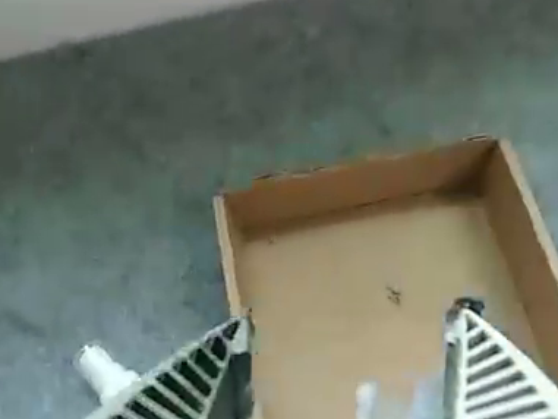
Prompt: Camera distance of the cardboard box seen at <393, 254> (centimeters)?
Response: 36.2

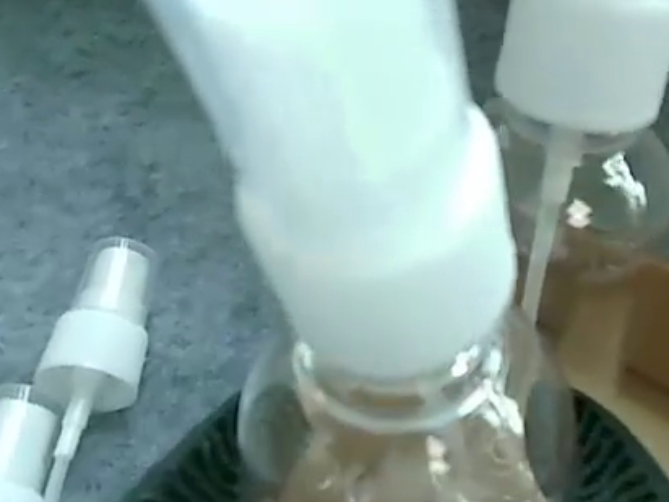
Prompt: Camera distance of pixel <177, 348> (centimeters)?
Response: 20.2

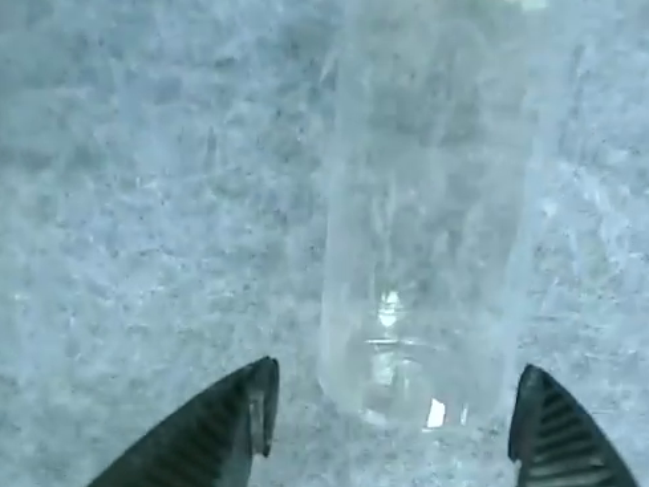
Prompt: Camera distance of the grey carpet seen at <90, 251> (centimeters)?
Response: 14.9

